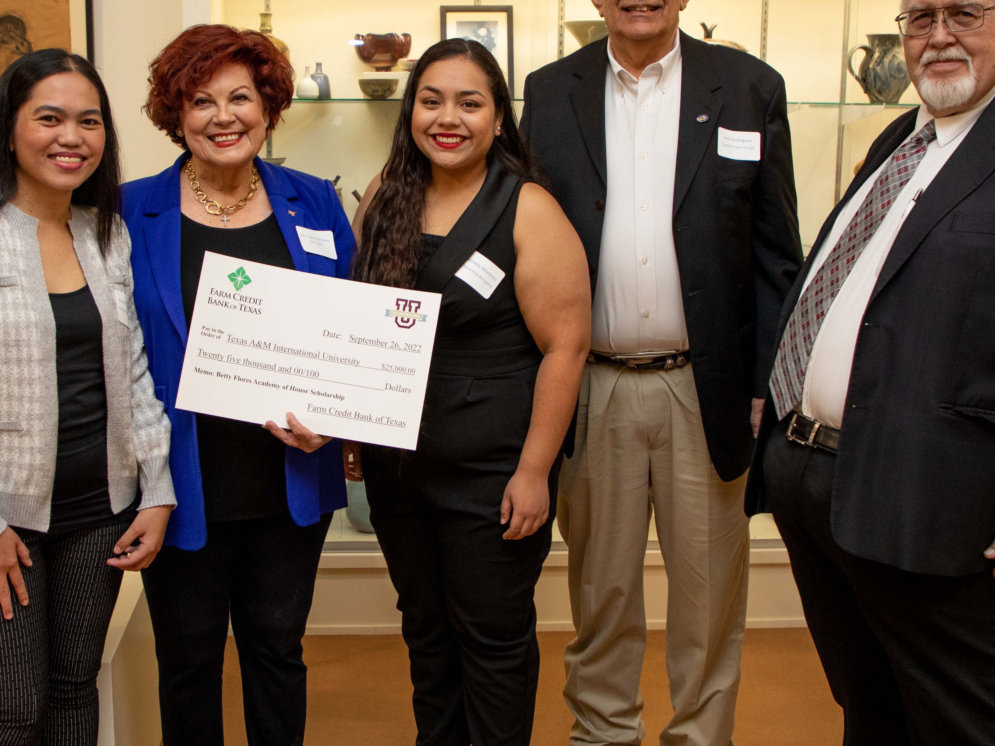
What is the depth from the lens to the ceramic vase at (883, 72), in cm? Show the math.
Opposite edges: (879, 33), (879, 103)
Real size parallel to the image plane ≈ 24.4 cm
Size in the image = 103 - 33 = 70 px
Focal length ≈ 1050 px
Depth = focal length × real size / size in the image = 1050 × 24.4 / 70 = 366.0 cm
